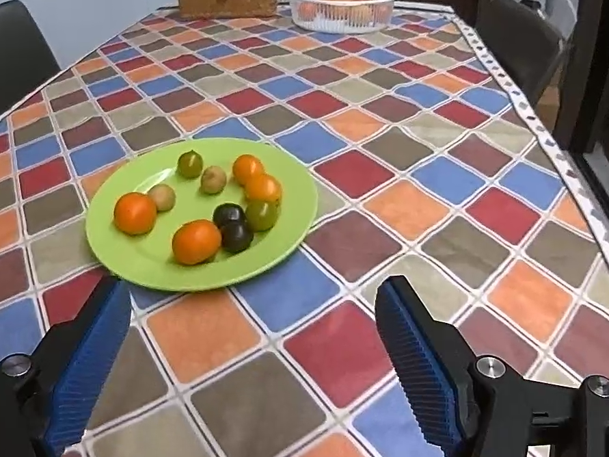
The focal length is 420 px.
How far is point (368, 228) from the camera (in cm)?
37.2
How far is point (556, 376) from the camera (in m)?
0.219
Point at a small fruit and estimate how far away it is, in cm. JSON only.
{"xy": [134, 211], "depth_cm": 36.3}
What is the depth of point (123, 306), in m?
0.117
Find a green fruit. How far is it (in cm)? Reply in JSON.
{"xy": [260, 211], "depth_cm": 36.5}
